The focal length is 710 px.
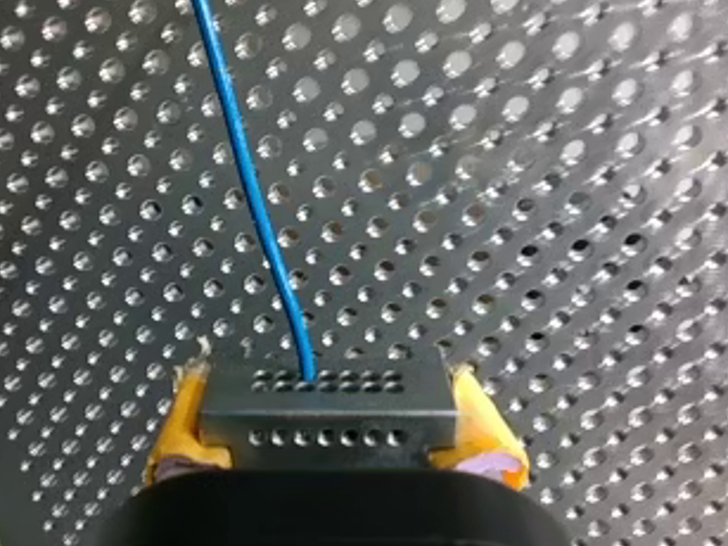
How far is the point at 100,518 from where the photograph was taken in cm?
38.1

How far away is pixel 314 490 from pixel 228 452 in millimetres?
36

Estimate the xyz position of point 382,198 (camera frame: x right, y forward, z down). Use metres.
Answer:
(0.008, 0.301, -0.031)

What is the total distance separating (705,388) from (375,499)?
276 mm

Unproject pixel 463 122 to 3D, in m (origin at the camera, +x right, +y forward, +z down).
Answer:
(0.039, 0.286, -0.059)

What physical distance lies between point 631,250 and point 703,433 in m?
0.091

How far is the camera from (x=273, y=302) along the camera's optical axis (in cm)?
32.3

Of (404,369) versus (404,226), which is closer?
(404,369)

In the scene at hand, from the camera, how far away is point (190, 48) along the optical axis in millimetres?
288

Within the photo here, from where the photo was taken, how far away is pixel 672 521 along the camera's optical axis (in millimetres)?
339

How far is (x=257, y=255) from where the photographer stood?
1.036 ft

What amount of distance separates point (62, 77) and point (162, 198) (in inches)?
2.54

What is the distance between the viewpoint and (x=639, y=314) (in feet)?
1.004

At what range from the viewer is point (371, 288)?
0.316m

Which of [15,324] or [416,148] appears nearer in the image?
[416,148]

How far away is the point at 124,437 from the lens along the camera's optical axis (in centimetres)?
36.0

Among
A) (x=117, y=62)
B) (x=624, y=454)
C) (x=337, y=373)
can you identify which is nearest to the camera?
(x=337, y=373)
